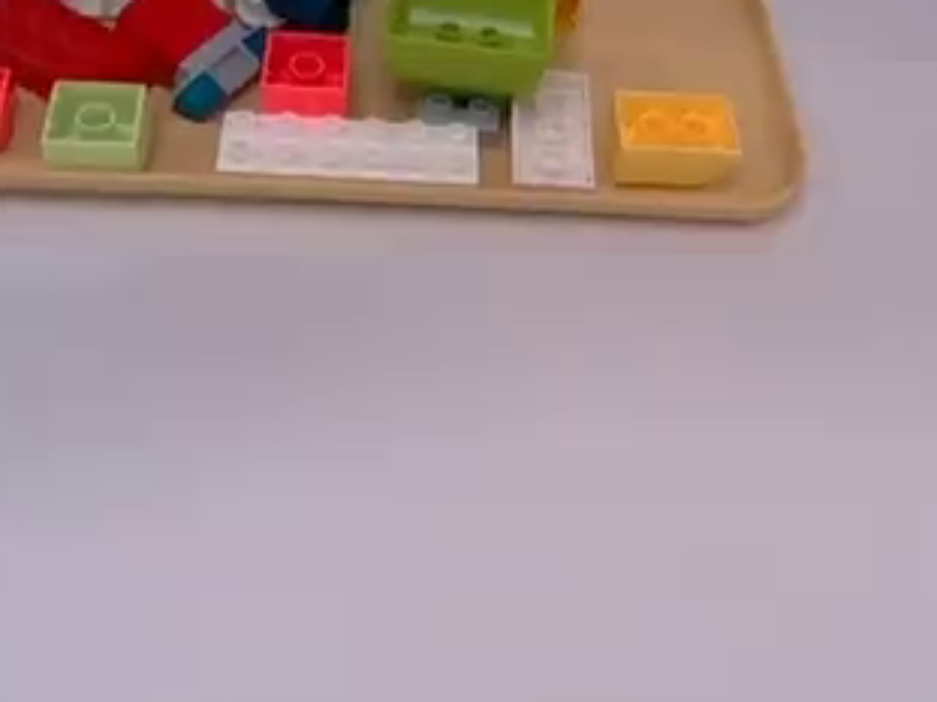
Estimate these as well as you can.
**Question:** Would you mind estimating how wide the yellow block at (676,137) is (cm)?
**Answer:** Roughly 4.9 cm.

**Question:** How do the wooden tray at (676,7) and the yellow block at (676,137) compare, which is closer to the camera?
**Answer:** The yellow block is nearer the lens.

